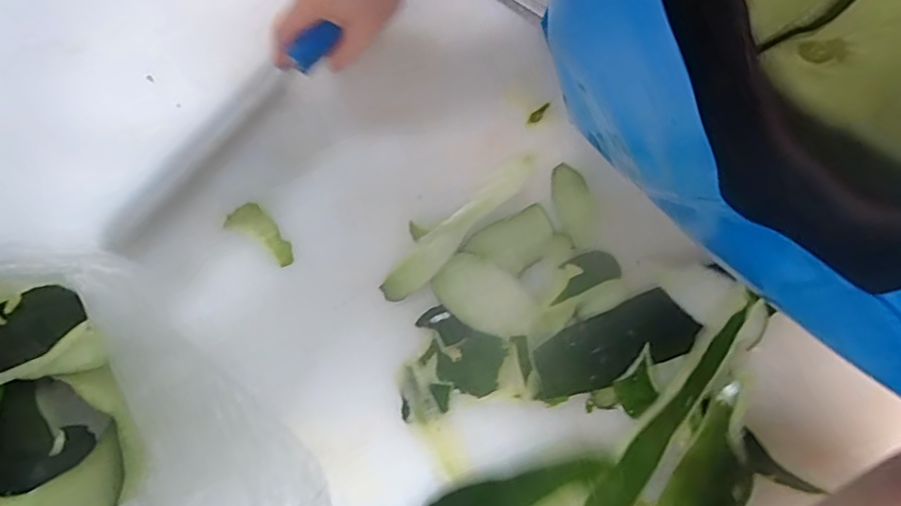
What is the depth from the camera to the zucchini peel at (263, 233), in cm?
48.1
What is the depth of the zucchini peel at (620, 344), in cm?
43.8
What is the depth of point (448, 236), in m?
0.465
